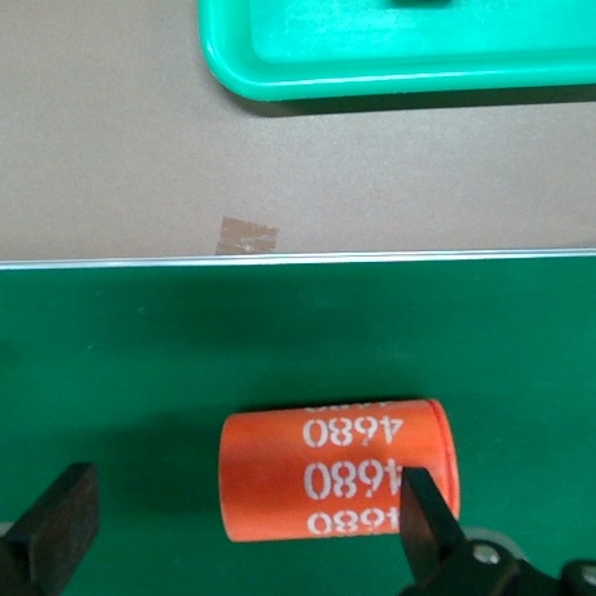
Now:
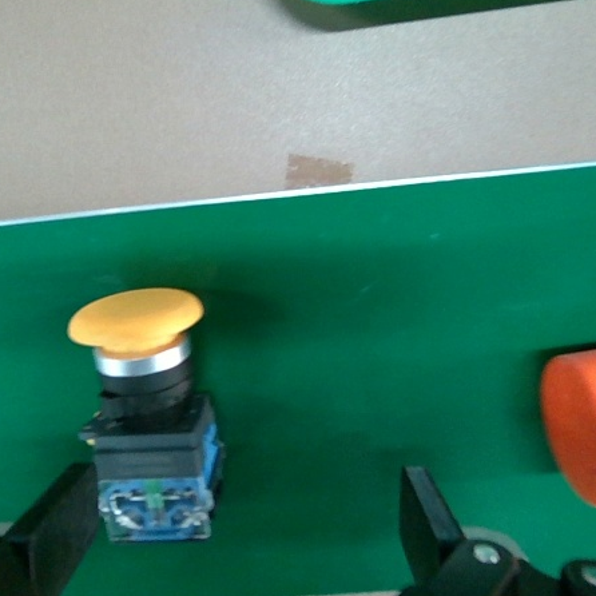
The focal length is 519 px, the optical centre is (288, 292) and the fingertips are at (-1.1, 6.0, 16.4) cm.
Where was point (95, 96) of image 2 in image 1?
[61, 155]
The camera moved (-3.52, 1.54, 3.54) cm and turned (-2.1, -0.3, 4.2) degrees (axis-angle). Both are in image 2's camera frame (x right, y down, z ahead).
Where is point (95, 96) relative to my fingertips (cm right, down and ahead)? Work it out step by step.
Match in image 1: (61, 155)
Lens distortion: small
Without the rotation = (61, 155) rotated by (2.1, 0.3, -4.2) degrees = (52, 152)
Parallax in y = 152 − 96 = 56 px
Pixels from centre = 152 − 292 = -140 px
Depth = (focal length × move down − pixels from centre × move ahead) / parallax = (519 × 1.54 − (-140) × 3.54) / 56 = (799.26 − (-495.6)) / 56 = 1294.86 / 56 = 23.1 cm
Right of the camera = (x − centre x) × depth / focal length = (95 − 288) × 23.1 / 519 = -8.6 cm
Down from the camera = (y − centre y) × depth / focal length = (96 − 292) × 23.1 / 519 = -8.7 cm
From the fingertips = (right, down, depth) − fingertips = (-8.6, -8.7, 23.1) − (-1.1, 6.0, 16.4) = (-7.5, -14.7, 6.7) cm
Between the fingers? no
